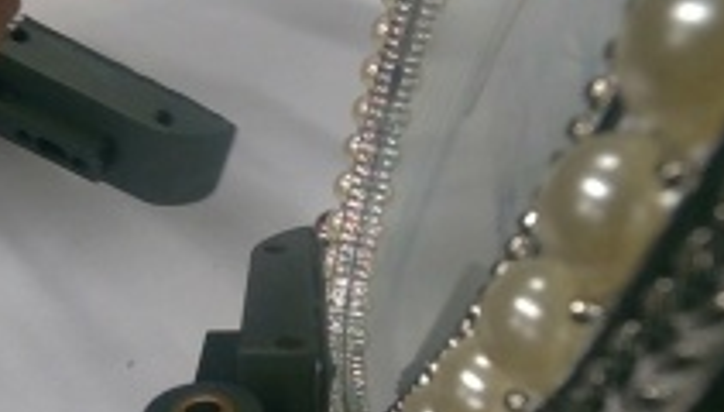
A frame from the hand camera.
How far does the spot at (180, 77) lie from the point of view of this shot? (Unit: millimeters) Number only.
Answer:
236
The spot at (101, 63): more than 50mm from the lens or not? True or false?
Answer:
true
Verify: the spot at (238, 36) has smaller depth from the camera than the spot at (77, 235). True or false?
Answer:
false
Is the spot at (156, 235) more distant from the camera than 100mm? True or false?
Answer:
true
